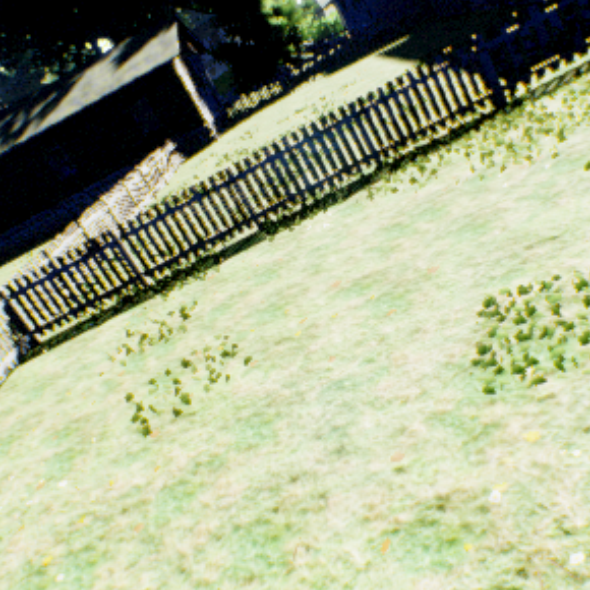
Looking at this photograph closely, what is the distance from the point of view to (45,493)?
691 cm

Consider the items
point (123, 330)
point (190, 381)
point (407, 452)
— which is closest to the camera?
point (407, 452)

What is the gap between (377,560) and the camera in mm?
3825

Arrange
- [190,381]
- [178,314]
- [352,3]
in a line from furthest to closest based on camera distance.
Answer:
[352,3] > [178,314] > [190,381]

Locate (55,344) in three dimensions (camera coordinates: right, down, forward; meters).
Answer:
(-4.41, 0.91, 12.32)

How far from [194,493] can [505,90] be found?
9242 millimetres

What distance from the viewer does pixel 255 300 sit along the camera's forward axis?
29.2 ft

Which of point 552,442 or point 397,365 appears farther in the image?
point 397,365

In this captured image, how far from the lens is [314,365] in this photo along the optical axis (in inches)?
251

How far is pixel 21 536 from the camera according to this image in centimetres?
636

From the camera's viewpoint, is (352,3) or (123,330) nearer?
(123,330)

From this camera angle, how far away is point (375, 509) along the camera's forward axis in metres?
4.20

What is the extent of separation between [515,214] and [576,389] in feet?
10.8

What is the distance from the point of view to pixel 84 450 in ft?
24.2

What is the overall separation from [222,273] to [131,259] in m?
2.48

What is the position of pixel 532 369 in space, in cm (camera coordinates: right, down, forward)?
(166, 51, 449)

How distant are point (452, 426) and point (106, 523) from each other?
10.4 ft

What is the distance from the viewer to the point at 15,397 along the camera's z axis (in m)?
10.6

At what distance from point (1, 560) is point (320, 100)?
23.4m

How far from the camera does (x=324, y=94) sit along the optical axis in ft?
92.1

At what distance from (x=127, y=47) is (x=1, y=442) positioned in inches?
1207

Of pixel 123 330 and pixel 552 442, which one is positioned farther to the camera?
pixel 123 330

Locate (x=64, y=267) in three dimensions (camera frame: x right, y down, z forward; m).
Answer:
(-4.37, -0.54, 12.56)
